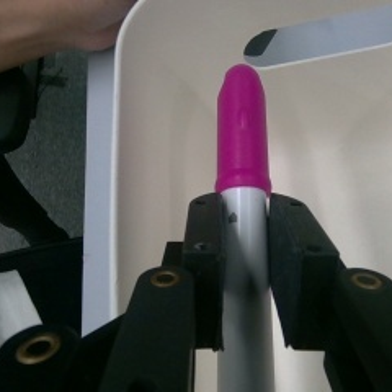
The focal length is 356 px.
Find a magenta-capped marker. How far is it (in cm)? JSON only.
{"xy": [242, 142], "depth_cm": 11.7}
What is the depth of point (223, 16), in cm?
15.2
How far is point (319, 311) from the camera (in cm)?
7.6
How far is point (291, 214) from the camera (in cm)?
9.0
